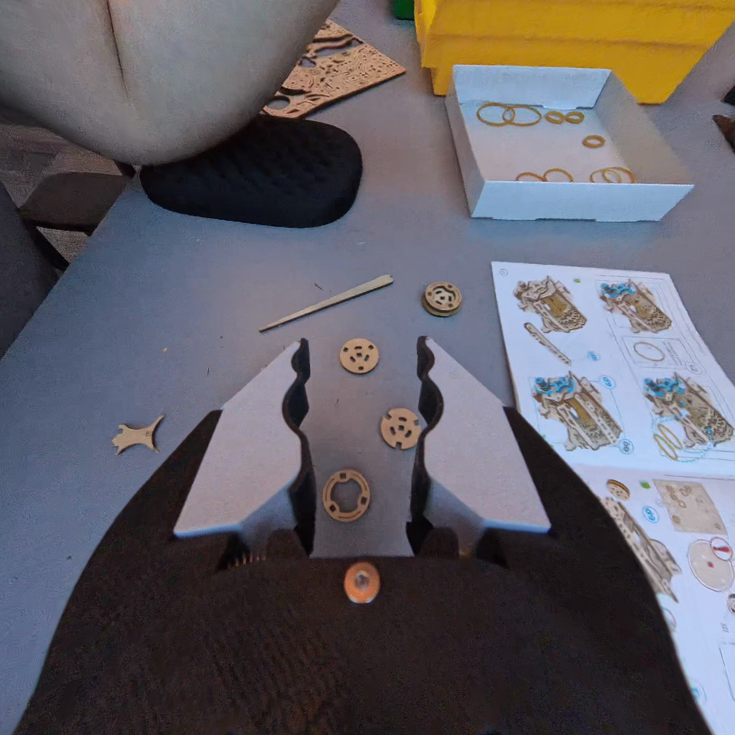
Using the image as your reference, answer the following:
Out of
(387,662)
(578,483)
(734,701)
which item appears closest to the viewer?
(387,662)

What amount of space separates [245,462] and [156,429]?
0.142 metres

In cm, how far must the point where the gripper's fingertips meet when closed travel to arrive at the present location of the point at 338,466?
7.4

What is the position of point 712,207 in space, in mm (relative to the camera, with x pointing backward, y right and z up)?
(-282, 316, 146)

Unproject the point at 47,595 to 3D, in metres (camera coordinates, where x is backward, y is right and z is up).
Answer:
(-0.146, -0.151, -0.108)

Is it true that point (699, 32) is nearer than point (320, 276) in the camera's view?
No

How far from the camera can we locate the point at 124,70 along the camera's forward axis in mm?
203

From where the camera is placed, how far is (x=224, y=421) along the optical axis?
3.45 inches

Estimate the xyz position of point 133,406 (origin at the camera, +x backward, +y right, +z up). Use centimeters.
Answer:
(-18.7, -14.2, -2.4)

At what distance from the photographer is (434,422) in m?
0.094

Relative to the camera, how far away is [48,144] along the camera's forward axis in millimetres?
1409

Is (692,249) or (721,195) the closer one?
(692,249)

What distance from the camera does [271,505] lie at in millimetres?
66

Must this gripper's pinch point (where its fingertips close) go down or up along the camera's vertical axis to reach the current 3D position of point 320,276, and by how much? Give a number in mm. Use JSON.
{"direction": "up", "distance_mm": 56}

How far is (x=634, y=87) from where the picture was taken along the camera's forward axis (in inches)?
13.30

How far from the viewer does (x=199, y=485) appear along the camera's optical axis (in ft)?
0.229

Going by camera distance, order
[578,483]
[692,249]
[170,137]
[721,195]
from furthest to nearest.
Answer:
[721,195]
[692,249]
[170,137]
[578,483]

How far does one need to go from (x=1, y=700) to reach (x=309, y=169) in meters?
0.351

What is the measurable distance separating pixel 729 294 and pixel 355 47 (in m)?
0.475

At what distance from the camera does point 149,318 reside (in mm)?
214

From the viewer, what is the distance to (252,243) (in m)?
0.247

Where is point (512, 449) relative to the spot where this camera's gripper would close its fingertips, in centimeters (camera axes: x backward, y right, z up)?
(7.4, 3.9, -3.4)

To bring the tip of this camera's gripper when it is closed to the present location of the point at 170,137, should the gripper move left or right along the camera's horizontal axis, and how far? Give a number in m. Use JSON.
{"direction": "left", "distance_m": 0.146}

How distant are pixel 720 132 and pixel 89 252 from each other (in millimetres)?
631

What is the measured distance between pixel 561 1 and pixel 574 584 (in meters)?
0.456

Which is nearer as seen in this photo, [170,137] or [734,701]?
[734,701]

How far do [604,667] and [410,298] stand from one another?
0.683 ft
